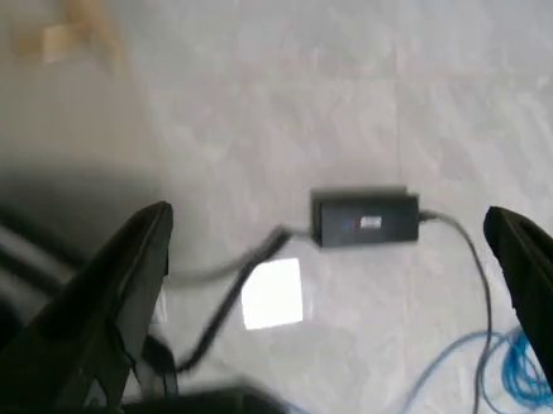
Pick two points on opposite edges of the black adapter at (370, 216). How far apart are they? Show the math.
Actual size ≈ 21.2 cm
Edges: (312, 219), (417, 214)
Size in the image = √((417 - 312)² + (219 - 214)²) = 105 px
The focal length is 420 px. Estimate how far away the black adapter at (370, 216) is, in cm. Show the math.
Depth = focal length × actual size / size in the image = 420 × 21.2 / 105 = 84.8 cm
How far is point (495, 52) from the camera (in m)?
0.861
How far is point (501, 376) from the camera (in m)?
1.006
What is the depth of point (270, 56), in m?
0.760
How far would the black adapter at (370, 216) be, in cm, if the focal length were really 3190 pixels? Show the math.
Depth = focal length × actual size / size in the image = 3190 × 21.2 / 105 = 644.1 cm
